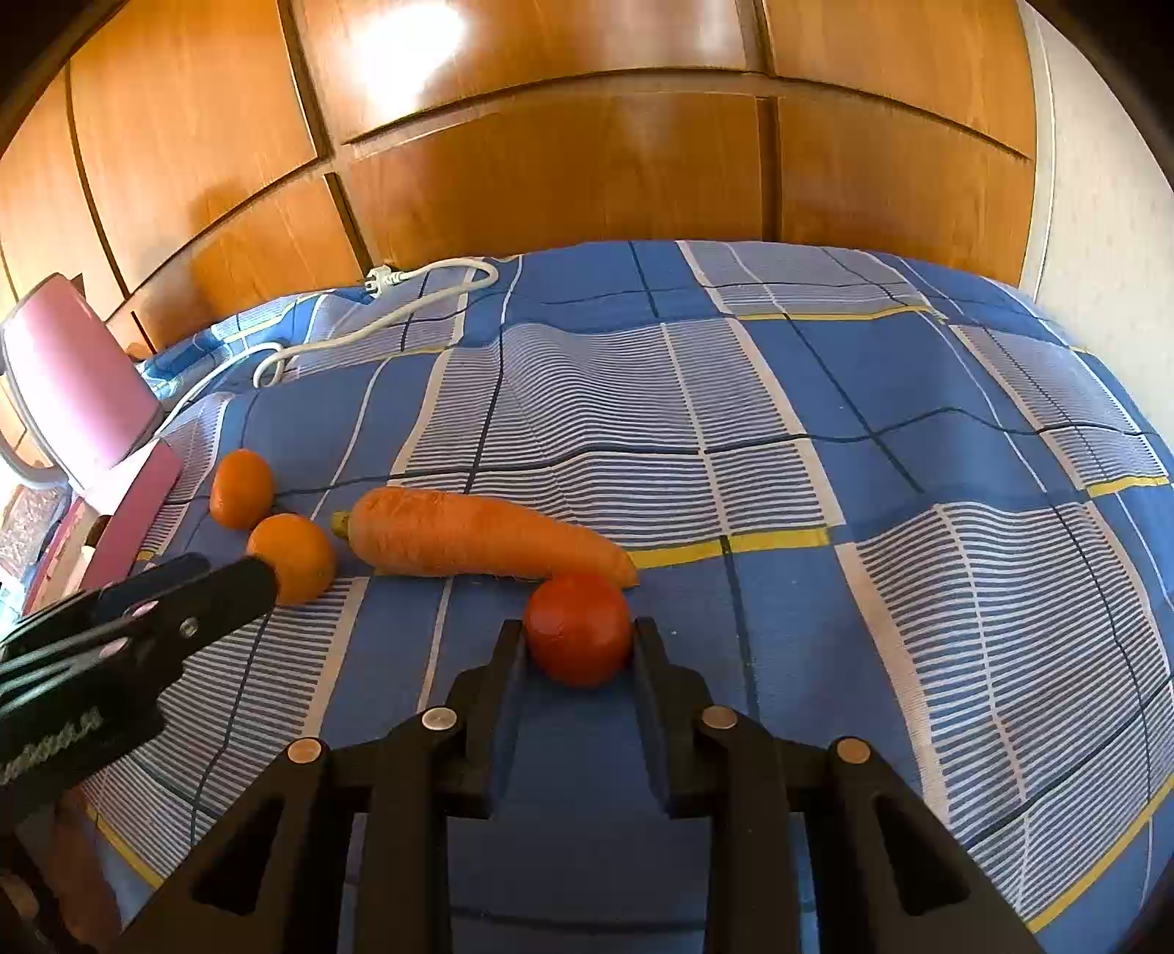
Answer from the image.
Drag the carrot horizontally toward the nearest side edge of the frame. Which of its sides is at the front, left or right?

left

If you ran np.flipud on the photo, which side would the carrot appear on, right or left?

left

